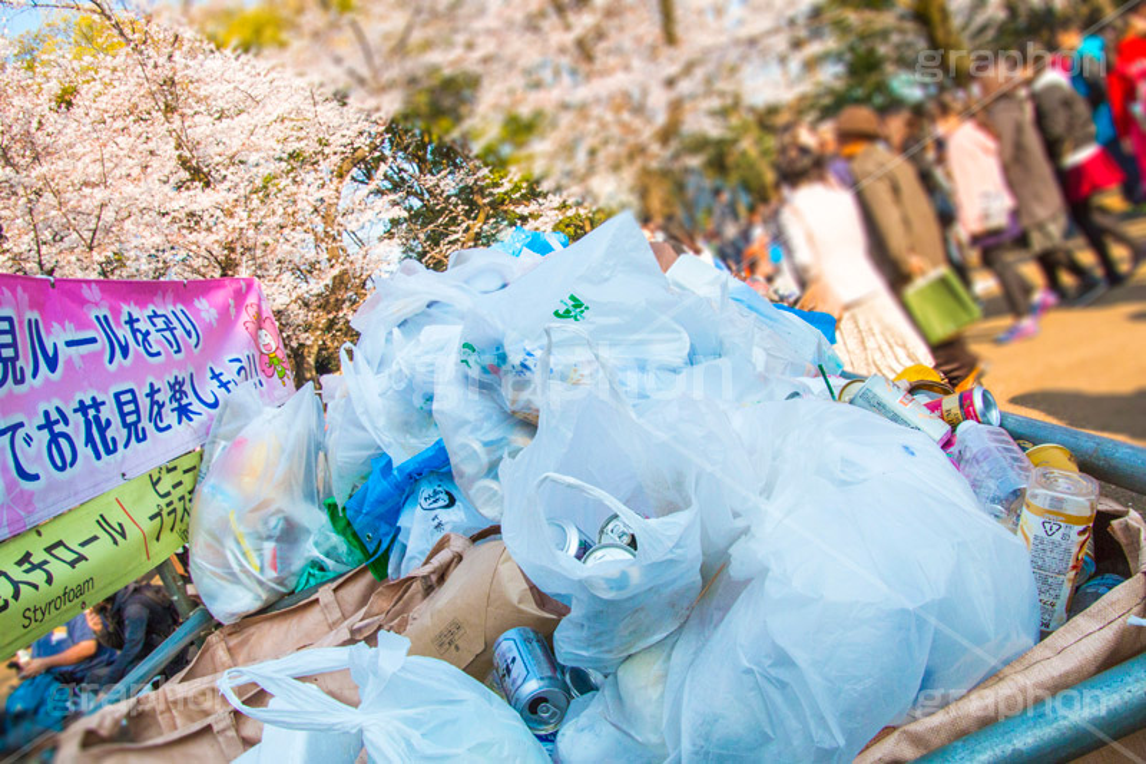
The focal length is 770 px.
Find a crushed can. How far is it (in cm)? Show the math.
Pixel: (530, 680)
Edges: (510, 629), (555, 731)
Size in pixels = √((555 − 510)² + (731 − 629)²) = 111 px
True size ≈ 11.3 cm
Depth = focal length × true size ÷ size in pixels = 770 × 11.3 ÷ 111 = 78.4 cm
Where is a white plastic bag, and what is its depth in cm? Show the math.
Pixel: (845, 592)
Edges: (708, 758), (949, 463)
Size in pixels = √((949 − 708)² + (758 − 463)²) = 381 px
True size ≈ 33.7 cm
Depth = focal length × true size ÷ size in pixels = 770 × 33.7 ÷ 381 = 68.1 cm
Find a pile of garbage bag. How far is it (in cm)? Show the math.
Pixel: (620, 516)
Edges: (212, 445), (1043, 595)
Size in pixels = √((1043 − 212)² + (595 − 445)²) = 844 px
True size ≈ 86.2 cm
Depth = focal length × true size ÷ size in pixels = 770 × 86.2 ÷ 844 = 78.6 cm
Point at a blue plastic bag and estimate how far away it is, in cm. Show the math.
Pixel: (390, 493)
Edges: (355, 532), (439, 439)
Size in pixels = √((439 − 355)² + (532 − 439)²) = 125 px
True size ≈ 17.6 cm
Depth = focal length × true size ÷ size in pixels = 770 × 17.6 ÷ 125 = 108.4 cm
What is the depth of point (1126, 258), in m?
0.380
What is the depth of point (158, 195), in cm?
116.2
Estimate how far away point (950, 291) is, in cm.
39.9
